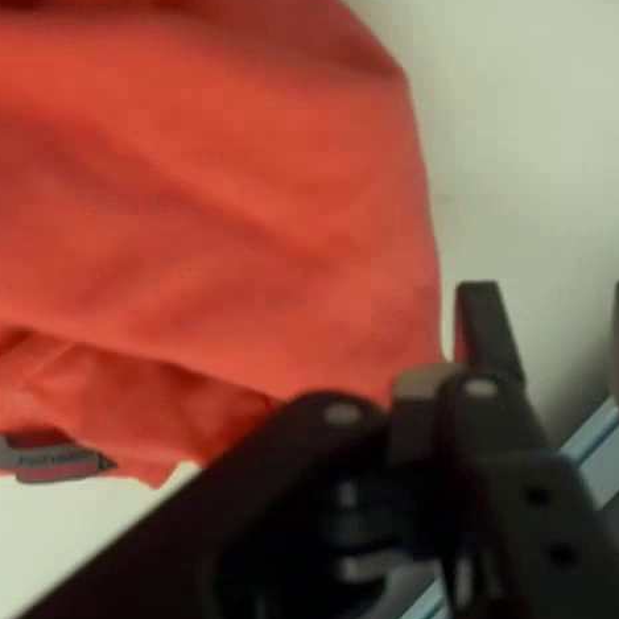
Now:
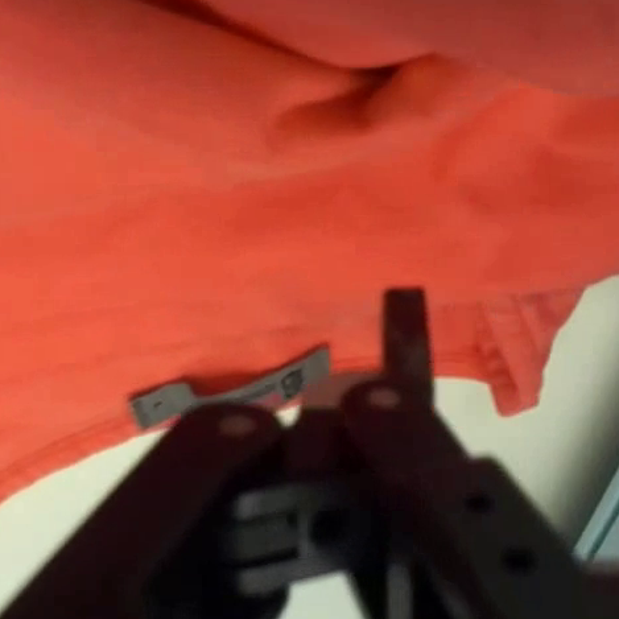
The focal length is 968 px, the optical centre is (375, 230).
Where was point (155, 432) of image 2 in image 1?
out of view
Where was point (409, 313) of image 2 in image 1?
on the gripper
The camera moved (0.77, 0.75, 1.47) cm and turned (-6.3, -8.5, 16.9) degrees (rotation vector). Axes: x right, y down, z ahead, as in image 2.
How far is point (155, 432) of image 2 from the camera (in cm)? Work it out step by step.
Match in image 1: out of view, so can't triangulate
Estimated depth ≈ 31.6 cm
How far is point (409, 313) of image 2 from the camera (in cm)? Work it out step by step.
Match in image 1: it moves with the camera, so can't triangulate
Estimated depth ≈ 15.1 cm
